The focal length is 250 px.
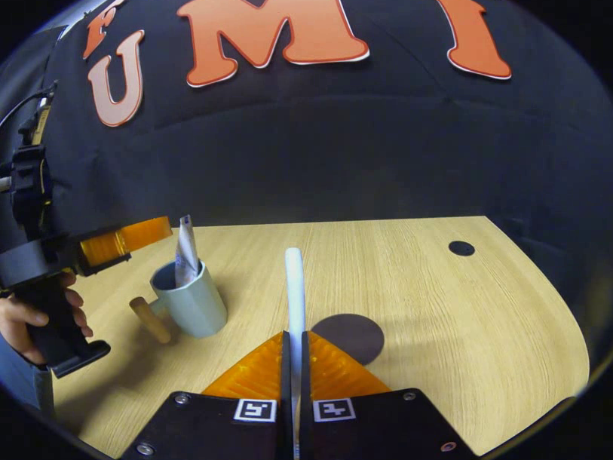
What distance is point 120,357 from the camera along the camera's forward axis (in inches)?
7.65

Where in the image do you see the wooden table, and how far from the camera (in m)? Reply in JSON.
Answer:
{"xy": [463, 323], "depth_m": 0.215}

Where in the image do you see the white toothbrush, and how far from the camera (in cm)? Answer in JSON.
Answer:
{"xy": [295, 289], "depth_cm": 13.8}

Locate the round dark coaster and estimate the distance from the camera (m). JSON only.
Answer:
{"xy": [351, 336], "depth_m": 0.230}

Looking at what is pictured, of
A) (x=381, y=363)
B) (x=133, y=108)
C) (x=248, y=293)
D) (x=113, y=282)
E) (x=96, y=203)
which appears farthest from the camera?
(x=96, y=203)

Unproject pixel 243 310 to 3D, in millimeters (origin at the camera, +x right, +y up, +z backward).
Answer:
(-79, -115, -282)

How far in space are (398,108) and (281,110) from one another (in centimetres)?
20.5

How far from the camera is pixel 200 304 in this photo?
0.221m

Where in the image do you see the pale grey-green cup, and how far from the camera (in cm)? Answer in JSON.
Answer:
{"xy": [193, 305], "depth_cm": 21.4}

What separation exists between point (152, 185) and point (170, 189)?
0.227 ft

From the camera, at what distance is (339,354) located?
111 millimetres

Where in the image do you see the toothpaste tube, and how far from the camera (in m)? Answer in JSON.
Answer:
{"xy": [185, 255], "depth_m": 0.216}

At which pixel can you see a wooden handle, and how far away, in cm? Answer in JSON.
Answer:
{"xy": [150, 320], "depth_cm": 20.2}

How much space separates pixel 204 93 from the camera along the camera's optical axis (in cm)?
38.1

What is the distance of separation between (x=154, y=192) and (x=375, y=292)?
2.018 feet

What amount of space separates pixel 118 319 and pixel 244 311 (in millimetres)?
209

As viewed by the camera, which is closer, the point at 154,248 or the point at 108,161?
the point at 154,248

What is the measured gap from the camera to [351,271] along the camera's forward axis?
1.100ft

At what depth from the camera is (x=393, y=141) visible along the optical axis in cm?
37.8

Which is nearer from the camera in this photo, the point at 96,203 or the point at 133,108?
the point at 133,108

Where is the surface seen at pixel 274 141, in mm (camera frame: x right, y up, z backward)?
(-60, 191, -427)

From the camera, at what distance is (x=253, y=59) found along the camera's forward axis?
32.3 centimetres

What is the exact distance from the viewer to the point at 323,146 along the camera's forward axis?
414 mm
